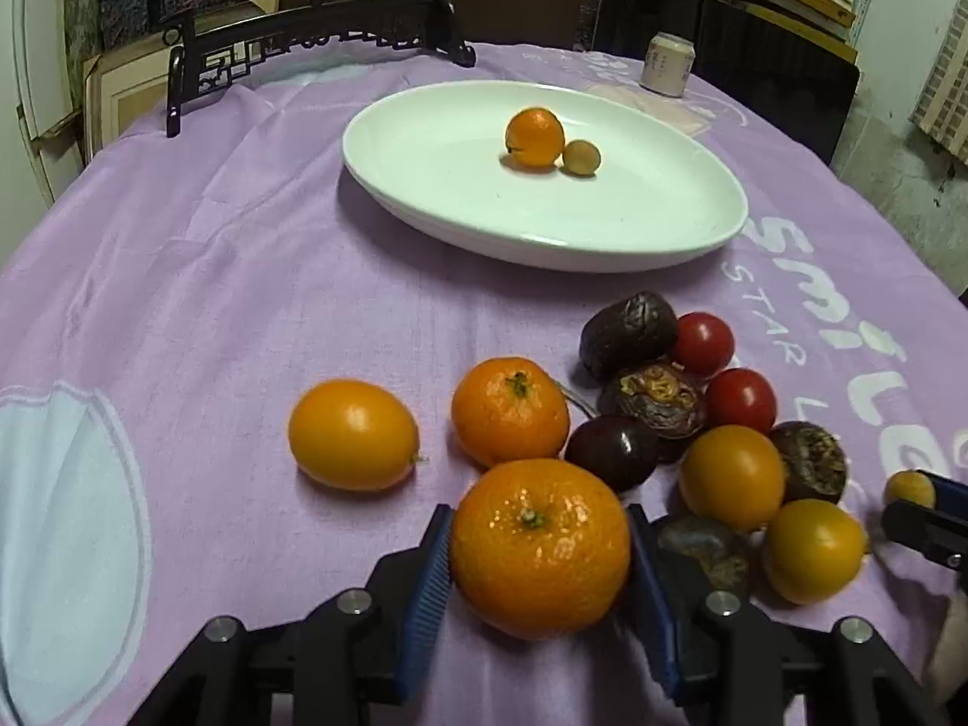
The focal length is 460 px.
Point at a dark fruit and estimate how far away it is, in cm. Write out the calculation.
Position in the image: (613, 446)
Edges: (580, 426), (653, 471)
Span in pixels = √((653 − 580)² + (471 − 426)²) = 86 px
Real span ≈ 2.7 cm
Distance from the camera = focal length × real span / span in pixels = 460 × 2.7 / 86 = 14.4 cm
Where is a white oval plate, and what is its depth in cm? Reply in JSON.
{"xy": [659, 202], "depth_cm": 28.0}
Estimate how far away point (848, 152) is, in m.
1.251
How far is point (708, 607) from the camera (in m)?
0.071
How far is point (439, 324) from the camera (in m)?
0.190
